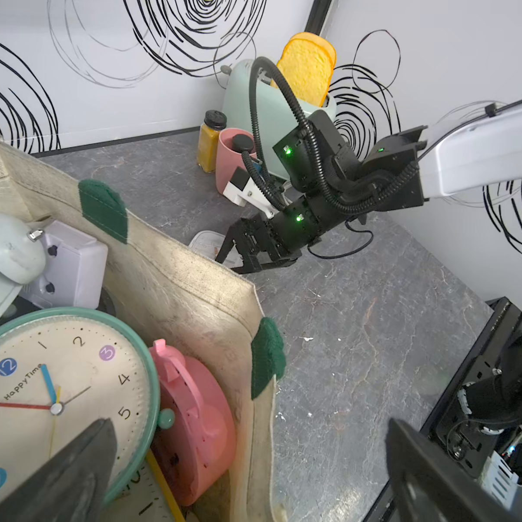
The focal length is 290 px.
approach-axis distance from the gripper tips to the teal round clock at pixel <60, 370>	8.2 cm.
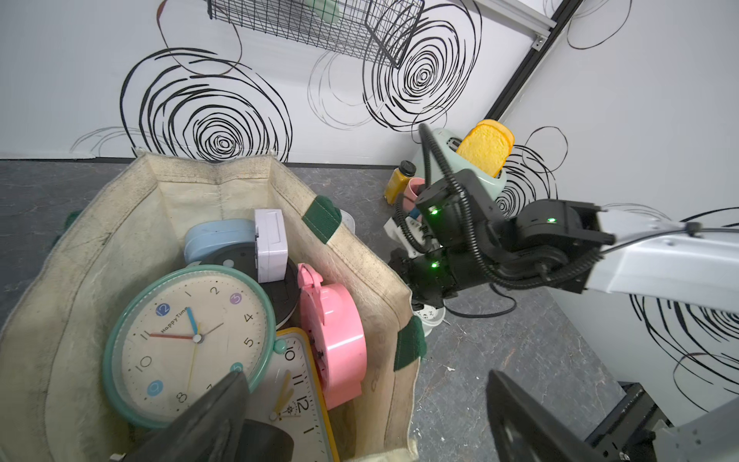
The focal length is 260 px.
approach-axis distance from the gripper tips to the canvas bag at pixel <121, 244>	12.3 cm.
